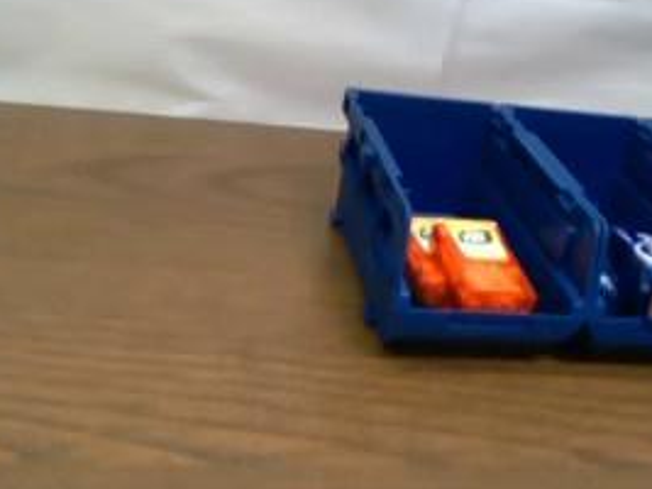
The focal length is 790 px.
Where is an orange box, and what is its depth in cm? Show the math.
Position in the image: (489, 282)
Opposite edges: (438, 265), (518, 265)
Size in the image = 518 - 438 = 80 px
True size ≈ 4.0 cm
Distance = focal length · true size / size in the image = 790 · 4.0 / 80 = 39.5 cm
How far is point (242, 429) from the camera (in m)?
0.339
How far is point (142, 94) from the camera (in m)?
0.575
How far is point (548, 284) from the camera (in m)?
0.394
